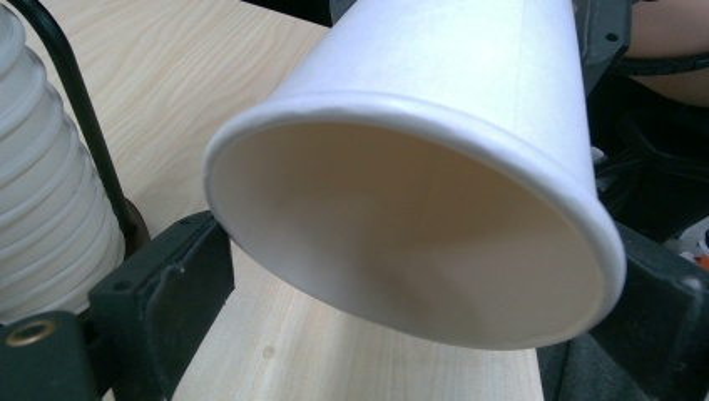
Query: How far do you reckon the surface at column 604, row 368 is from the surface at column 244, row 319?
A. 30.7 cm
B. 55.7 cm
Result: A
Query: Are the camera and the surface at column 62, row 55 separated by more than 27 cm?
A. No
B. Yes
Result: A
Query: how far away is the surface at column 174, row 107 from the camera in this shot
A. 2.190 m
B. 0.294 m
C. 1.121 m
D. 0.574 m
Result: B
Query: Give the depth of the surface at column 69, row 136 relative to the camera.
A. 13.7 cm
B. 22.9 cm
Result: A
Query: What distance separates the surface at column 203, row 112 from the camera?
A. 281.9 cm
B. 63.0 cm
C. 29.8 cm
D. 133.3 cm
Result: C
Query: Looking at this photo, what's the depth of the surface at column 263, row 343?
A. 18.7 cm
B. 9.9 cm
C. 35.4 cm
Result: A
